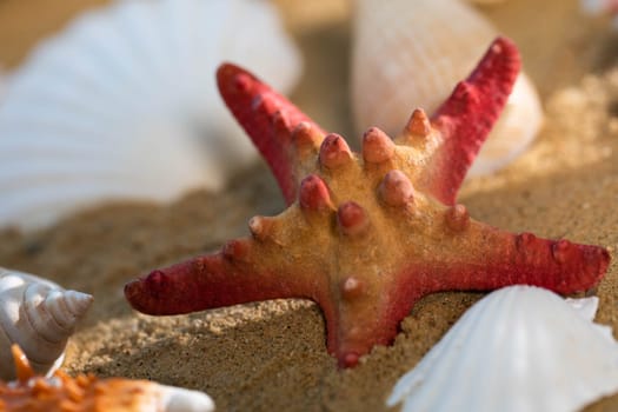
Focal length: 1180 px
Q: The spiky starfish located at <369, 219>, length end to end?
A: 8.7 cm
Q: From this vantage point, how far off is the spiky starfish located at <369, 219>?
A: 20.9 cm
